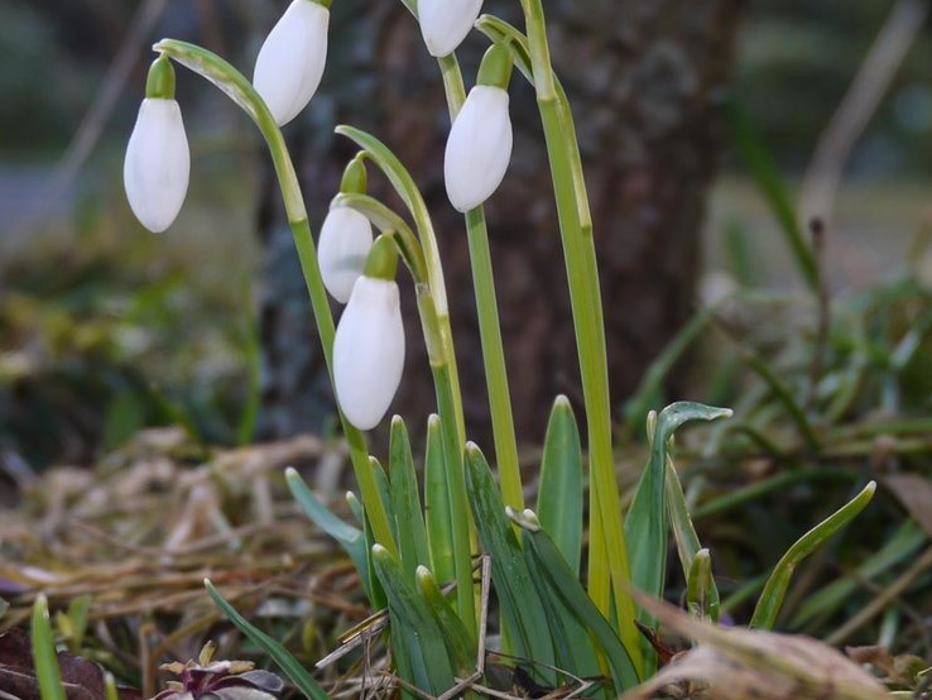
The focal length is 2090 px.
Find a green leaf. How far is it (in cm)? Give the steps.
Location: (510, 570)
Opposite edges: (467, 445), (547, 682)
Span in pixels = sqrt((547 - 467)^2 + (682 - 445)^2) = 250 px
Real span: about 3.5 cm
Distance from the camera = focal length * real span / span in pixels = 2090 * 3.5 / 250 = 29.3 cm
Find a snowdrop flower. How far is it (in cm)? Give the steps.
Location: (370, 340)
Opposite edges: (360, 428), (383, 236)
Span in pixels = sqrt((383 - 360)^2 + (428 - 236)^2) = 193 px
Real span: about 2.5 cm
Distance from the camera = focal length * real span / span in pixels = 2090 * 2.5 / 193 = 27.1 cm
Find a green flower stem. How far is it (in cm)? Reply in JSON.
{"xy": [581, 282], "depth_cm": 28.5}
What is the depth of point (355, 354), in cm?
26.9
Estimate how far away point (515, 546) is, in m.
0.294
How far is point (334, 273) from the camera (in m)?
0.294
